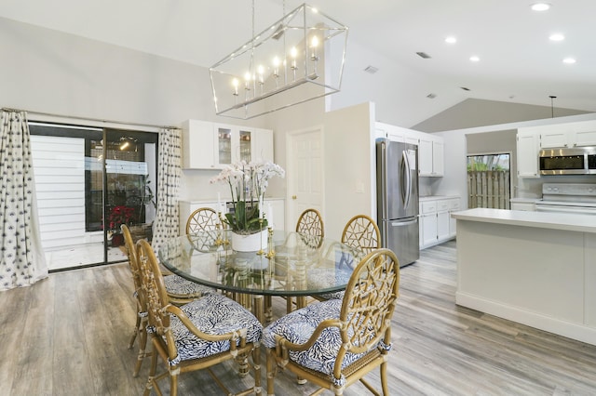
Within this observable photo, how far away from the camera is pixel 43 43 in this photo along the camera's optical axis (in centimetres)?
389

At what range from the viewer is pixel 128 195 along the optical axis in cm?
472

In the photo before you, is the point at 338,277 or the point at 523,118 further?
the point at 523,118

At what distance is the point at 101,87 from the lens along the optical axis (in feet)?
14.1

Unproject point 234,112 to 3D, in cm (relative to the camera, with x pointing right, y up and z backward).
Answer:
(-117, 158, -560)

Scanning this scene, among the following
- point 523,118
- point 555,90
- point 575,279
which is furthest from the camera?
point 523,118

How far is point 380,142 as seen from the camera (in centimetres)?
405

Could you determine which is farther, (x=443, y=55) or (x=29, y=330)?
(x=443, y=55)

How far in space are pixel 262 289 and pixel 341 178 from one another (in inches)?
123

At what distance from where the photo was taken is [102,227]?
16.0 ft

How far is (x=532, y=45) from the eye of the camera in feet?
10.8

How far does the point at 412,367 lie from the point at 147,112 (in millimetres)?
4736

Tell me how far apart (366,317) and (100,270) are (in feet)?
14.3

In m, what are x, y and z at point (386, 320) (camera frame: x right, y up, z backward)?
(0.43, -0.59, -1.48)

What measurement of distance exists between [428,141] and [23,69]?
652 cm

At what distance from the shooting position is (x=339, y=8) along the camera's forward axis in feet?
11.9

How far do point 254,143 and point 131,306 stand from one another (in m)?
3.25

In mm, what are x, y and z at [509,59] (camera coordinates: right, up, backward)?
(2669, 1742, -3836)

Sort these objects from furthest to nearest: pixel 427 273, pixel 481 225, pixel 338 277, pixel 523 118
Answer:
pixel 523 118 → pixel 427 273 → pixel 481 225 → pixel 338 277

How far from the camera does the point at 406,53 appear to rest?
4465mm

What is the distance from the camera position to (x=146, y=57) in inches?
182

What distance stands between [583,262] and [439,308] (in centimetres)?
117
